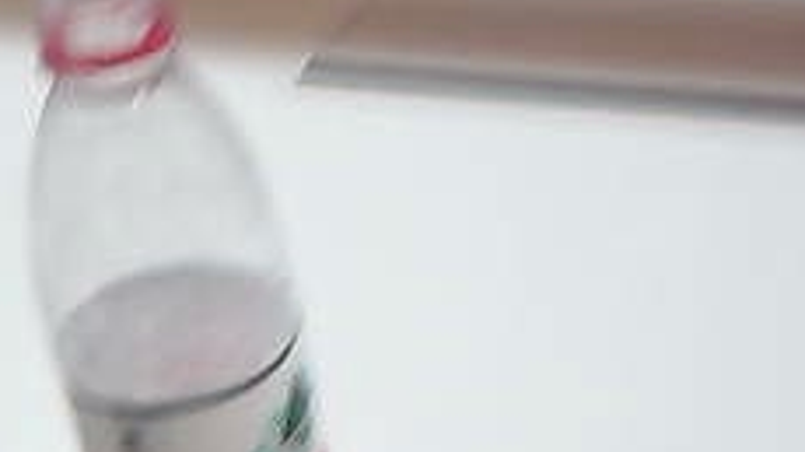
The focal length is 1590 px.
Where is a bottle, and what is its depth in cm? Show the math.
Pixel: (162, 275)
Endpoints: (63, 381), (299, 316)
Size in pixels = √((299 - 63)² + (381 - 316)²) = 245 px
Real size ≈ 6.0 cm
Distance = focal length × real size / size in pixels = 1590 × 6.0 / 245 = 38.9 cm
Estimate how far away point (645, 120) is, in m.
0.742
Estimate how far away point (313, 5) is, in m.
0.933
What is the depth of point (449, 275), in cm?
65.5
